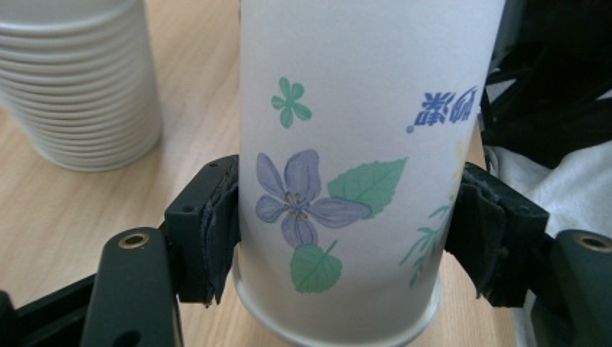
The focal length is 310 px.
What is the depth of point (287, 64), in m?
0.059
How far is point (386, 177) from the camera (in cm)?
6.4
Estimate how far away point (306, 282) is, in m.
0.077
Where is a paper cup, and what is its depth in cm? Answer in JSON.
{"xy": [364, 70], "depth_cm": 5.5}
